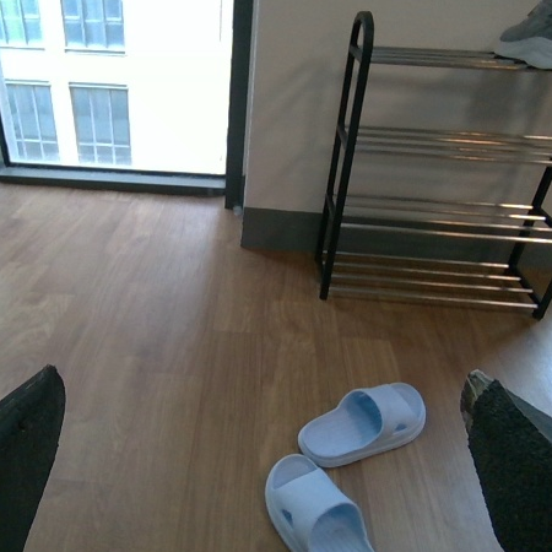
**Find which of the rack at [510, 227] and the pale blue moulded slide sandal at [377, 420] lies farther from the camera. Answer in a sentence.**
Of the pair the rack at [510, 227] and the pale blue moulded slide sandal at [377, 420], the one farther out is the rack.

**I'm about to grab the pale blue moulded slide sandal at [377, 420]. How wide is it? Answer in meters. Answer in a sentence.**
The true width of the pale blue moulded slide sandal at [377, 420] is 0.093 m.

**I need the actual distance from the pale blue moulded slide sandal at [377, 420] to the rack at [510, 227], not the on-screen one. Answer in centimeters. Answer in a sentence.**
Measured in 3D, the distance from the pale blue moulded slide sandal at [377, 420] to the rack at [510, 227] is 71.1 cm.

